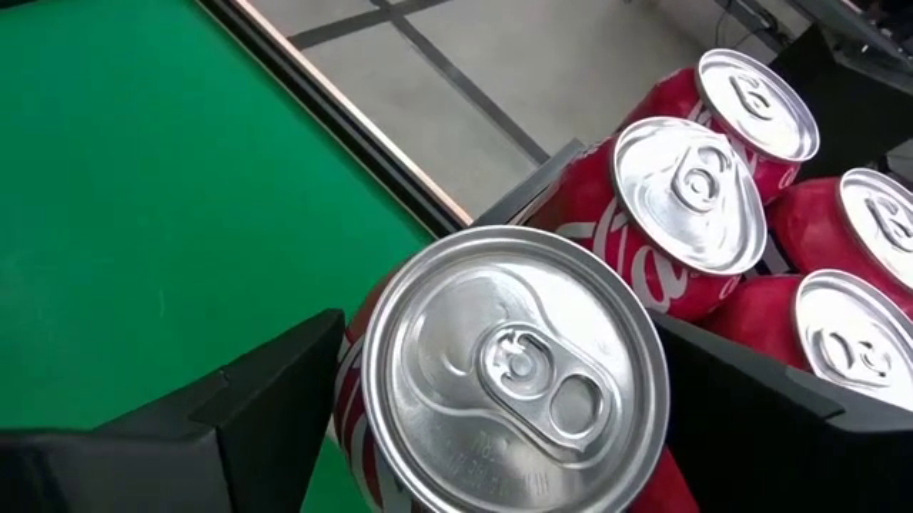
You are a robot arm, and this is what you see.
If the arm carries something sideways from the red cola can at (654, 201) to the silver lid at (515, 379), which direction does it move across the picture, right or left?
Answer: left
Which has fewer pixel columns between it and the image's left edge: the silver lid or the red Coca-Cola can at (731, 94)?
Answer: the silver lid
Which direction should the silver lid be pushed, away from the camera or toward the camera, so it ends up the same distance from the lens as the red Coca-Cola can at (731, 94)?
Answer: away from the camera
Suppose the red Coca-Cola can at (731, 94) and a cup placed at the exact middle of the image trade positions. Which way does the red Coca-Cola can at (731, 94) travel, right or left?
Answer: left
